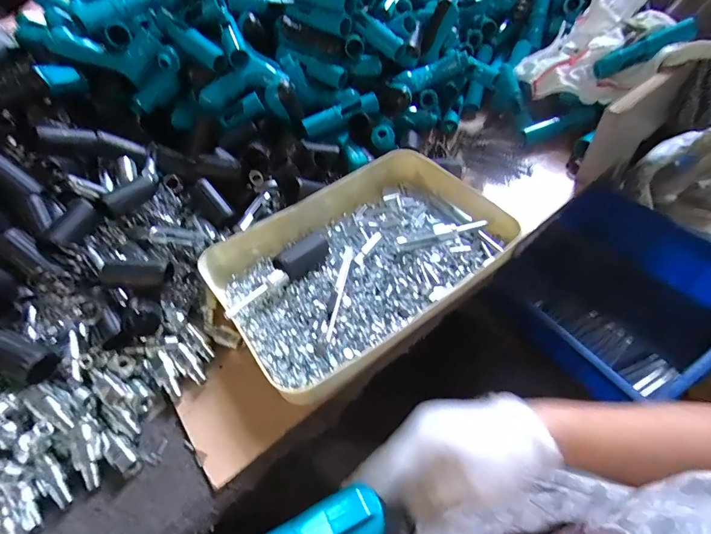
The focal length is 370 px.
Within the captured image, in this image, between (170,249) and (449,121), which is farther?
(449,121)

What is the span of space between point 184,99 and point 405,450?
58.3cm

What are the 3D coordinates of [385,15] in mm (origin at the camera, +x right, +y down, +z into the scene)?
(50, -421, 617)

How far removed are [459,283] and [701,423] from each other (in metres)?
0.22

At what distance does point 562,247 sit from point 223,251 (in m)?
0.69

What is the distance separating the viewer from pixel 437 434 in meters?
0.27

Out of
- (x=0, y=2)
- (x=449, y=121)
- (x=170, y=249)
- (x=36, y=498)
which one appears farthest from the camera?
(x=0, y=2)

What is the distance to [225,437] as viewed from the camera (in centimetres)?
34.4

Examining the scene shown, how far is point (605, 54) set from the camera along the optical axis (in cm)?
52.1

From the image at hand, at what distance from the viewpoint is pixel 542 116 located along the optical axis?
59.0cm

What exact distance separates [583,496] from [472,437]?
205 mm

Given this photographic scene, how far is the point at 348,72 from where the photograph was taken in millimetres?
587

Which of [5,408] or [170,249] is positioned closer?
[5,408]

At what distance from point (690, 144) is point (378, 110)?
631 mm

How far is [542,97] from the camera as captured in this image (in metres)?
0.59

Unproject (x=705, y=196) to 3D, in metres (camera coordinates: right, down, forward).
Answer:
(0.767, -0.155, 0.806)

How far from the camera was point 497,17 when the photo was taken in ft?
2.23

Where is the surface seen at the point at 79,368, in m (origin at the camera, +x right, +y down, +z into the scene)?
(-0.271, 0.100, 0.361)

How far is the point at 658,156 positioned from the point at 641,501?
727 mm

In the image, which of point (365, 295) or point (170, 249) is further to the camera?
point (170, 249)

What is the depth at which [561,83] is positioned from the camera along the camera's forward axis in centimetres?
56.7

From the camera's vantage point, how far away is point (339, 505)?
0.746ft

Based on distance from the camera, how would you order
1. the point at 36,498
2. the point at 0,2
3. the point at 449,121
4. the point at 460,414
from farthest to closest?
the point at 0,2 → the point at 449,121 → the point at 36,498 → the point at 460,414
